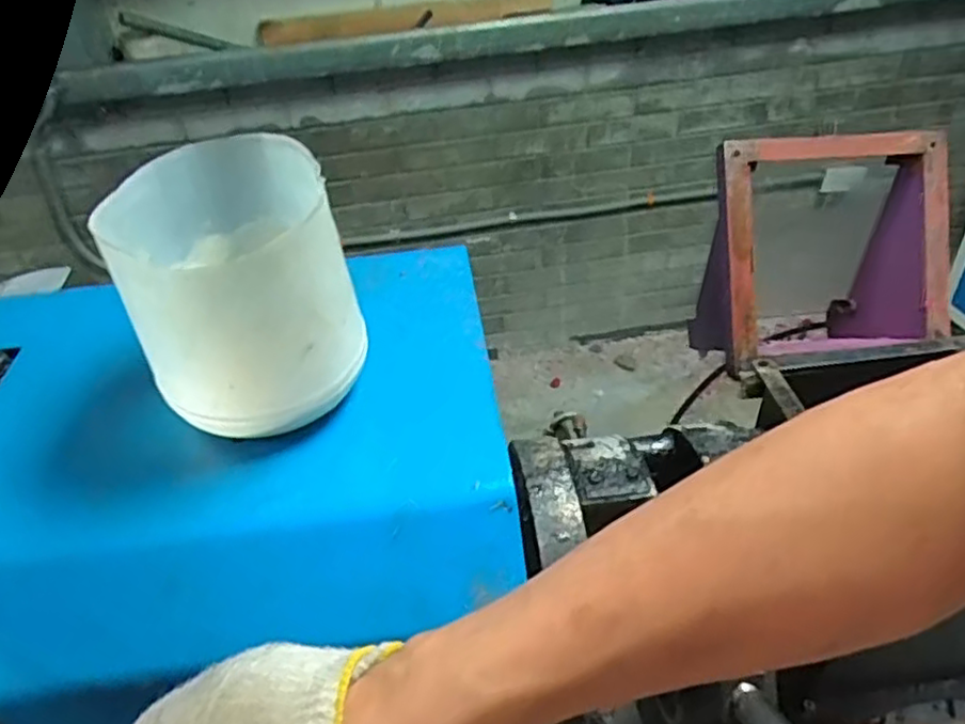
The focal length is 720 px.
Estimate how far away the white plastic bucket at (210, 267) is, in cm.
47.1
